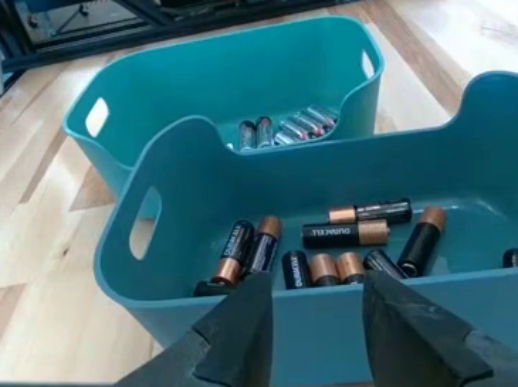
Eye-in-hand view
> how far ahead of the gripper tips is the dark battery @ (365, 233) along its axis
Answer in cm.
14.6 cm in the pointing direction.
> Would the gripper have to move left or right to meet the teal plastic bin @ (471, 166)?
Pretty sure it's right.
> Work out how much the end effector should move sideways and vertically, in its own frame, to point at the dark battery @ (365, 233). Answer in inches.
Move the gripper 1.7 in to the right and 1.8 in down.
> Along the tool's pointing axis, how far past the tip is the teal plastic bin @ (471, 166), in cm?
16.5 cm ahead.
